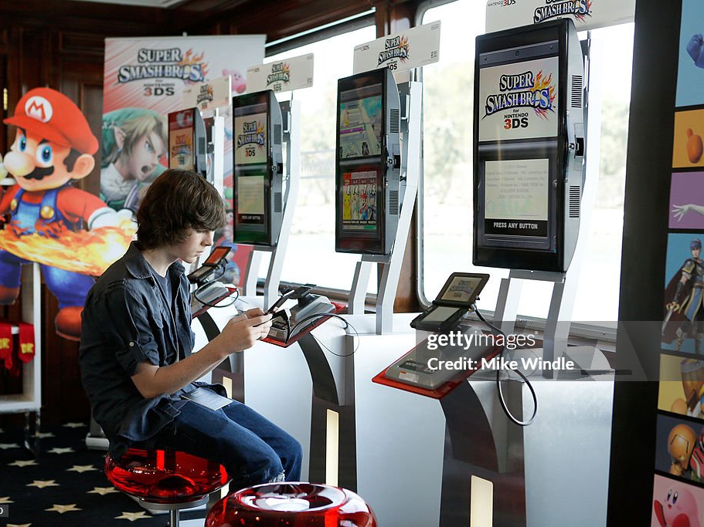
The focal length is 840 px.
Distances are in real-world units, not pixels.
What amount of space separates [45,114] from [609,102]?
3466mm

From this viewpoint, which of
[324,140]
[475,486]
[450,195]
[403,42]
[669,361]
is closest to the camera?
[669,361]

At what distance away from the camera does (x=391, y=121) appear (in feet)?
10.1

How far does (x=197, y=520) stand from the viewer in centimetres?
361

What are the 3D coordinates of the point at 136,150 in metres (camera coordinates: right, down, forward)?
(-1.39, -0.73, 5.40)

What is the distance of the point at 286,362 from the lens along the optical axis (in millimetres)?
3816

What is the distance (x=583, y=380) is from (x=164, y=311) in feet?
4.17

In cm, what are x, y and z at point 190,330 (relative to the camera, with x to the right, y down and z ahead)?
(-53, 22, 277)

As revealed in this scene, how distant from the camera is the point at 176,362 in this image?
248 centimetres

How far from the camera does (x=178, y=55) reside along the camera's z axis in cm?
541

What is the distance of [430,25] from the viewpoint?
10.00 ft

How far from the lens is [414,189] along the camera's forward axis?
3.14 metres

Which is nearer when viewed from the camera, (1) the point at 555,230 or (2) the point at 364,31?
(1) the point at 555,230

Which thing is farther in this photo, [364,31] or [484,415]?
[364,31]

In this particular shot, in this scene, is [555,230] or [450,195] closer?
[555,230]

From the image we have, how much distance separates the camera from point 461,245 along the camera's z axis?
162 inches

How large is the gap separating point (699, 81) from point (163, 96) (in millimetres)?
4042

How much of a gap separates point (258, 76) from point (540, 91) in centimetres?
227

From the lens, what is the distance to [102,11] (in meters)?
6.04

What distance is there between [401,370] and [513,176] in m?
0.65

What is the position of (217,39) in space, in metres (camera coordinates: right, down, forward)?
(-0.85, -1.42, 5.32)

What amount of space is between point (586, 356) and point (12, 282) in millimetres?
3796

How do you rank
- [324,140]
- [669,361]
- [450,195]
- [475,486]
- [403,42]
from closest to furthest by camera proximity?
[669,361], [475,486], [403,42], [450,195], [324,140]
